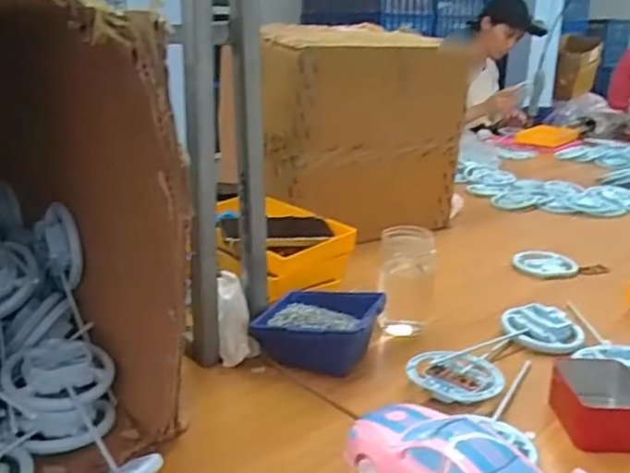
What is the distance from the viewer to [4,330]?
69.6 centimetres

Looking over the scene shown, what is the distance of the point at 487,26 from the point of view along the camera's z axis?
2.131 meters

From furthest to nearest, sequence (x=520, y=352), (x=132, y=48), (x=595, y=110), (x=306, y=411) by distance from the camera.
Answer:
1. (x=595, y=110)
2. (x=520, y=352)
3. (x=306, y=411)
4. (x=132, y=48)

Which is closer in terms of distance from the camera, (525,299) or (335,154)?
(525,299)

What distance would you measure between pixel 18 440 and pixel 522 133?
5.961 feet

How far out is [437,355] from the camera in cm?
73.7

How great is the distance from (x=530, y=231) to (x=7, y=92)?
944 millimetres

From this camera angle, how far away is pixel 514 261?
3.472 ft

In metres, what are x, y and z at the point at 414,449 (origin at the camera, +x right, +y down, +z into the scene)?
(0.077, 0.165, 0.486)

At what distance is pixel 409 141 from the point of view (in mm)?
1123

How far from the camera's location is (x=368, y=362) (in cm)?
77.6

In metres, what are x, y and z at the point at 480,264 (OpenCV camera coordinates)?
(0.281, 0.048, 1.062)

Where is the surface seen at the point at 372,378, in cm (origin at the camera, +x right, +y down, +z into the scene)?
(6.8, 16.6, 73.5)

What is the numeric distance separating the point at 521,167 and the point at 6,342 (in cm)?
146.7

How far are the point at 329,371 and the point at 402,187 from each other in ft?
1.671

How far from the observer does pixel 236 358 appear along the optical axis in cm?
75.6

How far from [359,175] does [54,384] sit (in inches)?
25.61

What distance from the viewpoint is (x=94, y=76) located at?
57.4 centimetres

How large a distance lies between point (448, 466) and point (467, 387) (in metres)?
0.221

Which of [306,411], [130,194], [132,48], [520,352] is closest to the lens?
[132,48]

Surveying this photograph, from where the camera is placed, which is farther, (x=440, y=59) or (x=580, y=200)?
(x=580, y=200)

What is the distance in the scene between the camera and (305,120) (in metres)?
1.032

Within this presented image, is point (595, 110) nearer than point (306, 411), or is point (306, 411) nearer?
point (306, 411)
